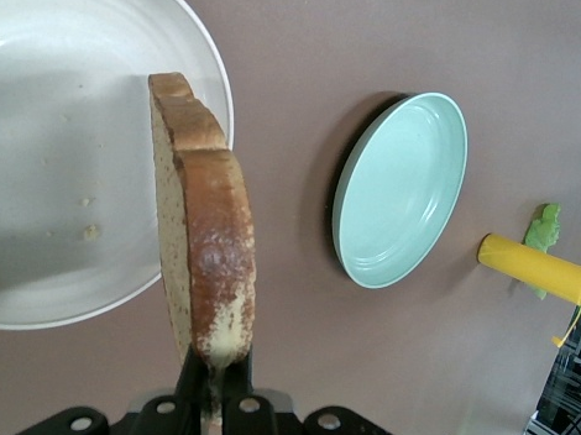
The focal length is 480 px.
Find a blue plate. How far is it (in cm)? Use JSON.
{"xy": [402, 176], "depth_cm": 48.7}
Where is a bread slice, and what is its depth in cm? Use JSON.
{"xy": [204, 223], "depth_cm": 12.6}
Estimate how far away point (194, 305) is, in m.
0.128
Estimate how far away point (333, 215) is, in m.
0.423
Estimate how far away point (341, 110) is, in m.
0.402
